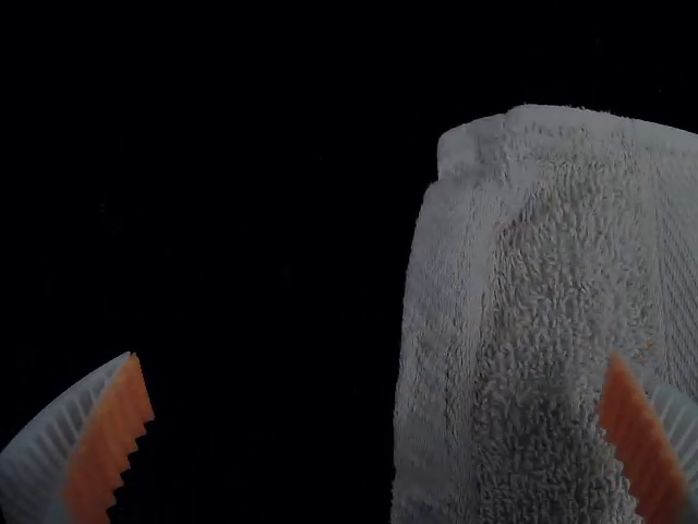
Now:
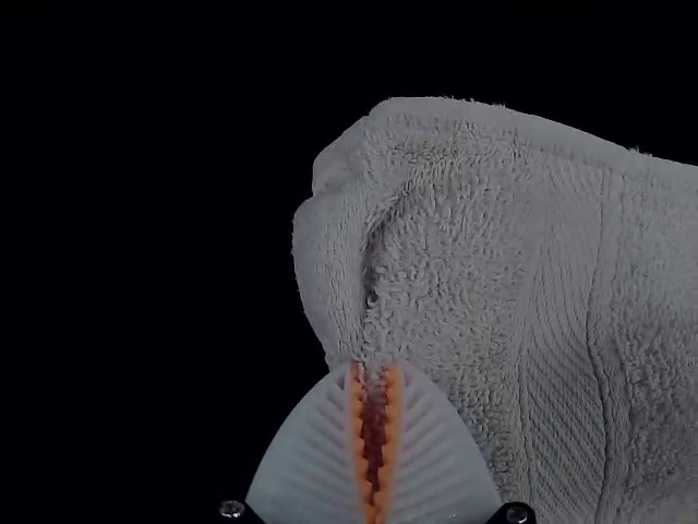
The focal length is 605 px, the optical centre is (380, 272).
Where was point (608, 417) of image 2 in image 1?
out of view
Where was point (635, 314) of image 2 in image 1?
out of view
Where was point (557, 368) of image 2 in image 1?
out of view
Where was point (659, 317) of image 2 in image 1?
out of view
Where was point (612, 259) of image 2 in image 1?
out of view
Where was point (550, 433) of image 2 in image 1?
out of view
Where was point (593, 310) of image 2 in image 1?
out of view
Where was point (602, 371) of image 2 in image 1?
out of view
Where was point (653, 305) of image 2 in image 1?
out of view
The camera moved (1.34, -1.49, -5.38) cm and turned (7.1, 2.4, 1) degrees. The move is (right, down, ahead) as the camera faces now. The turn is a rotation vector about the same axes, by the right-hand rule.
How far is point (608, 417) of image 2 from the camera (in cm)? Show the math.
Same point in image 1: out of view, so can't triangulate
Depth ≈ 15.3 cm
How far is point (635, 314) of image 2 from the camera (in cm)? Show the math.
Same point in image 1: out of view, so can't triangulate
Depth ≈ 15.7 cm
